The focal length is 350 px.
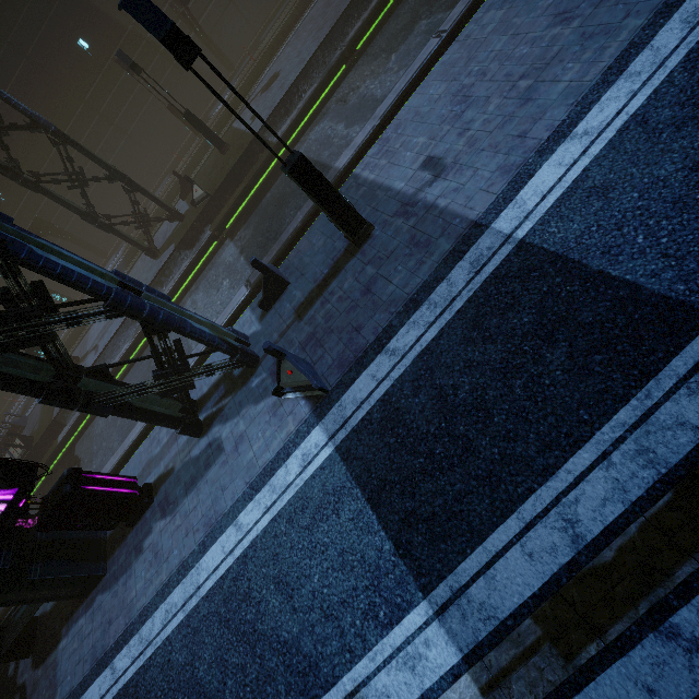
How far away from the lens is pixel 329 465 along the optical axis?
6672mm

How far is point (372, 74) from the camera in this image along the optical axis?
1430 cm

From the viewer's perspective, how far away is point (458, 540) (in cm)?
482

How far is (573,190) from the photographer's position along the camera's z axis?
575 centimetres

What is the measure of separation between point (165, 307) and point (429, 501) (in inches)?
280

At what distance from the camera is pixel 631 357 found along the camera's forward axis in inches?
173

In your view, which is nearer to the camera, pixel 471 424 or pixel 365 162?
pixel 471 424

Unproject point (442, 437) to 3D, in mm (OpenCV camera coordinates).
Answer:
(1473, 1387, 5512)

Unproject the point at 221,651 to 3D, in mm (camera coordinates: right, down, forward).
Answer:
(-2410, 5670, 6562)

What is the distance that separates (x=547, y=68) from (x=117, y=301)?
9857 mm

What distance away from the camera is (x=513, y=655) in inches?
157

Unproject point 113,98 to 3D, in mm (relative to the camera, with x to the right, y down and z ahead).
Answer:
(-16629, -17627, 24578)

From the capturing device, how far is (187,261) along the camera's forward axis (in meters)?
17.3

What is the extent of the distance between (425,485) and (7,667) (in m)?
16.5

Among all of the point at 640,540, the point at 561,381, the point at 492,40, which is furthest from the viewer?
the point at 492,40

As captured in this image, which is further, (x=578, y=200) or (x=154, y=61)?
(x=154, y=61)

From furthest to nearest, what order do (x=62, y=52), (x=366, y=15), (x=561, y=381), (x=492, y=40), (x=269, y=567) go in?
1. (x=62, y=52)
2. (x=366, y=15)
3. (x=492, y=40)
4. (x=269, y=567)
5. (x=561, y=381)

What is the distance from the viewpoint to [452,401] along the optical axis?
18.5 feet

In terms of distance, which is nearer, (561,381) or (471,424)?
(561,381)

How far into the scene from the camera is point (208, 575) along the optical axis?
7551 millimetres

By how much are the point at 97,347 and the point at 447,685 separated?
2259cm

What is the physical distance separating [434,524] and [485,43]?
11026 millimetres

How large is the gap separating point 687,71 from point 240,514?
11144 millimetres
